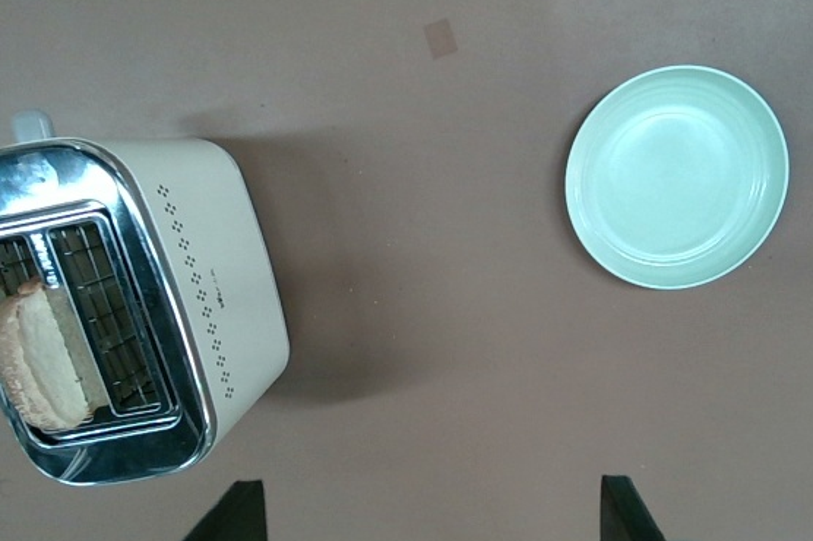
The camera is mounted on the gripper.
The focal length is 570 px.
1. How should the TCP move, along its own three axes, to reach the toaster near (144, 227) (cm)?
It's 20.9 cm to the left, 7.6 cm up and 21.9 cm forward.
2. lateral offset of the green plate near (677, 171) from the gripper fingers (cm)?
Best guess: 19.9 cm to the right.
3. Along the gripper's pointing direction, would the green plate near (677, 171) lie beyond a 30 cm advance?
Yes
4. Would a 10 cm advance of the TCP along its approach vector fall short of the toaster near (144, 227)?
Yes
